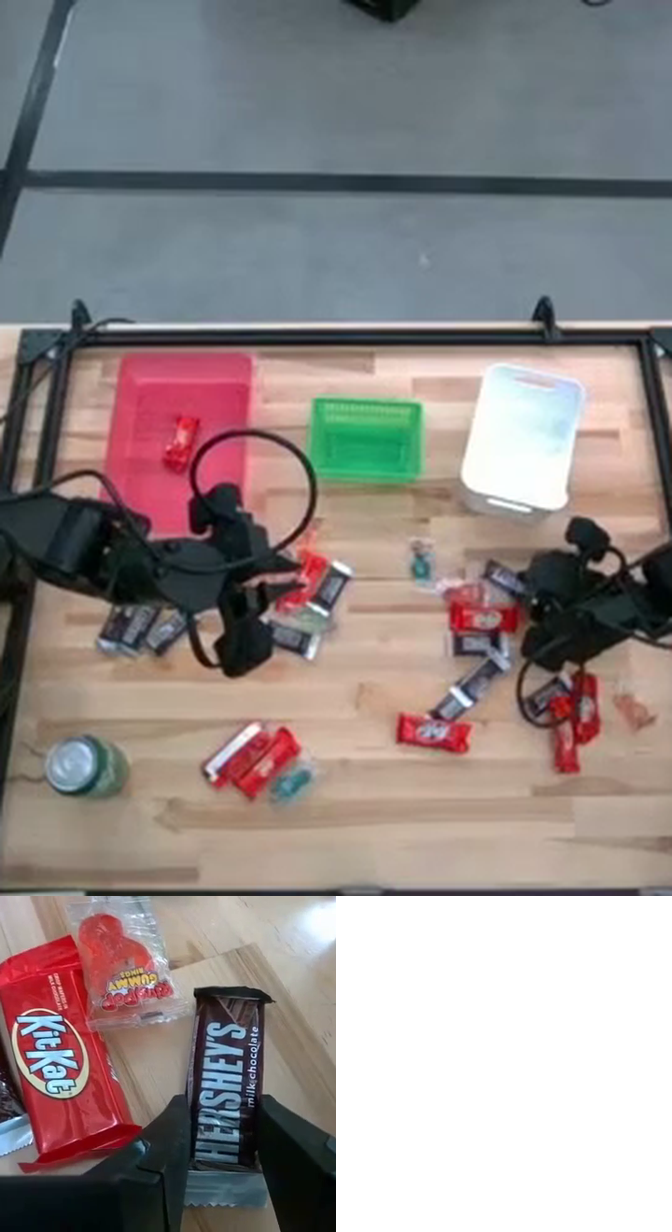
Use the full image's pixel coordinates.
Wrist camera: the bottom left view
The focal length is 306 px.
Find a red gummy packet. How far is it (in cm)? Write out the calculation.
Location: (119, 963)
Edge pixels: (82, 966), (165, 949)
Size in pixels = √((165 - 82)² + (966 - 949)²) = 85 px
Physical size ≈ 3.3 cm
Depth = focal length × physical size / size in pixels = 306 × 3.3 / 85 = 11.9 cm
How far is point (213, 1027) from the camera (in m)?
0.111
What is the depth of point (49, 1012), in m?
0.111
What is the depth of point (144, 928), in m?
0.126
